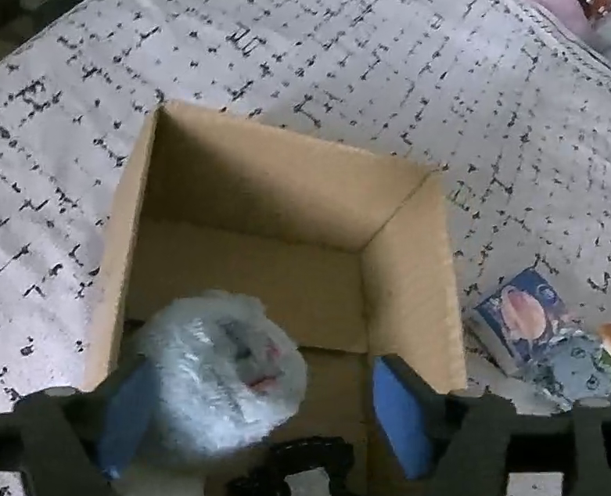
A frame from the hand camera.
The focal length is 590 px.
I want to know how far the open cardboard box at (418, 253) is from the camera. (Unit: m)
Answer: 0.31 m
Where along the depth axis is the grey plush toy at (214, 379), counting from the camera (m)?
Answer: 0.23 m
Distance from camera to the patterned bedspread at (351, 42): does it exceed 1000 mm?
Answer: no
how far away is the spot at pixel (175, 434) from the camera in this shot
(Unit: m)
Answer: 0.22 m
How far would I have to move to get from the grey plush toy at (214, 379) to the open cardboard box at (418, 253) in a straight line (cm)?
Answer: 14 cm
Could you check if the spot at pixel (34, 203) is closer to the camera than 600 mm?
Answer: yes
